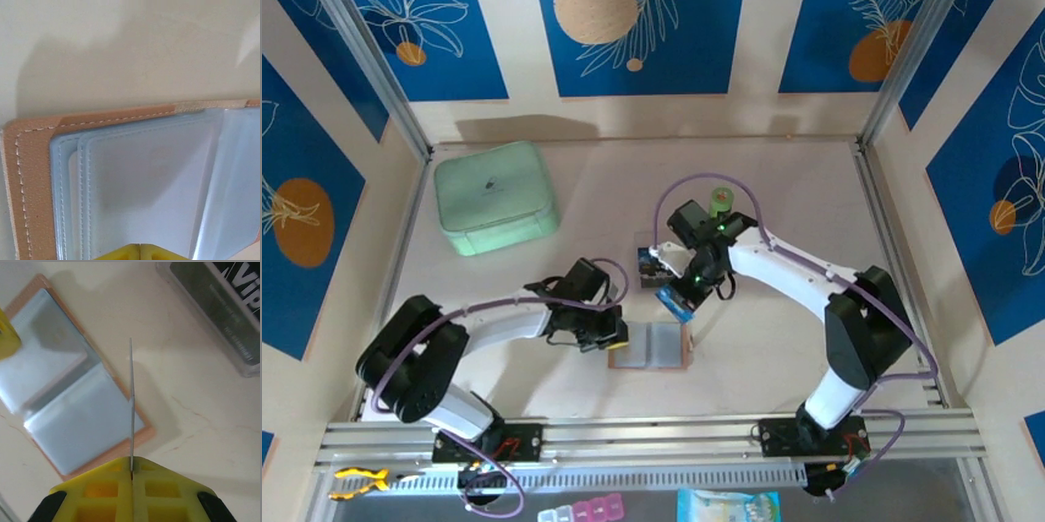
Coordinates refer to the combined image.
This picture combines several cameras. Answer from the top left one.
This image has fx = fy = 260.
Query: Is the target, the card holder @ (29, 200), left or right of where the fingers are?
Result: left
